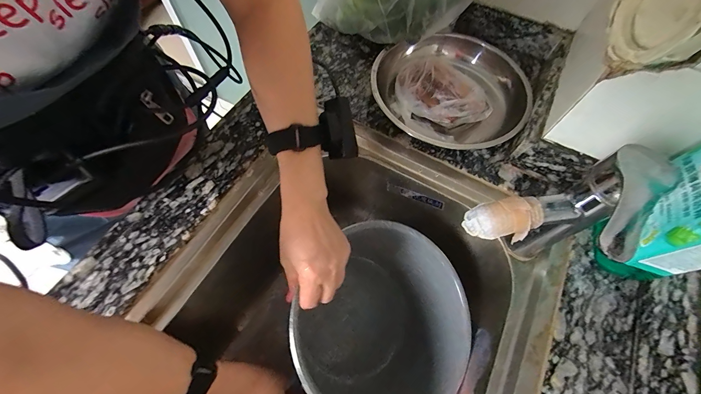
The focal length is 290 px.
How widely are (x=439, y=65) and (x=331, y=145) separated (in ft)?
0.72

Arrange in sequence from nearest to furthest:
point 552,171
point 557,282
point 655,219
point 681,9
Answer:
1. point 681,9
2. point 655,219
3. point 557,282
4. point 552,171

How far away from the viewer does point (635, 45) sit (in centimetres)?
29.1

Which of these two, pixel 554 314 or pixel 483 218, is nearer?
pixel 483 218

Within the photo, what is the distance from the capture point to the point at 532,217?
263mm

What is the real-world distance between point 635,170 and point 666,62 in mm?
125

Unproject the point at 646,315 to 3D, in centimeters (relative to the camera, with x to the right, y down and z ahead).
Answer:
(33.0, 13.2, 32.9)

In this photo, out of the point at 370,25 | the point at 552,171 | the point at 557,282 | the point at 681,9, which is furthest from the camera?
the point at 370,25

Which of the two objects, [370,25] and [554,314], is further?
[370,25]

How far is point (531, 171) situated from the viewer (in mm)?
412

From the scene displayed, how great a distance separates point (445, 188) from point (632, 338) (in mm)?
261

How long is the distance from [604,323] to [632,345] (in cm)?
3.2

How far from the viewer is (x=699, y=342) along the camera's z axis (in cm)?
27.7

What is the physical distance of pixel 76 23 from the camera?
0.19 meters

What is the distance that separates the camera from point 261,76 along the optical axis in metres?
0.29

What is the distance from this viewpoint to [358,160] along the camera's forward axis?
442 mm

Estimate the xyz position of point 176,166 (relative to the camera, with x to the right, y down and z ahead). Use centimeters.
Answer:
(-23.0, -4.1, 39.0)

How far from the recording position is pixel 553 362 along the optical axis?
31.2 centimetres

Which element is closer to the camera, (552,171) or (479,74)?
(552,171)

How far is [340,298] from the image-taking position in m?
0.49

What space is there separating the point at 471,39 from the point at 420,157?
235 millimetres

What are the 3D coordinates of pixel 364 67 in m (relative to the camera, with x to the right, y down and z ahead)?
(0.024, -0.218, 0.494)

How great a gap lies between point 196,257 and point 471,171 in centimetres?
38.0
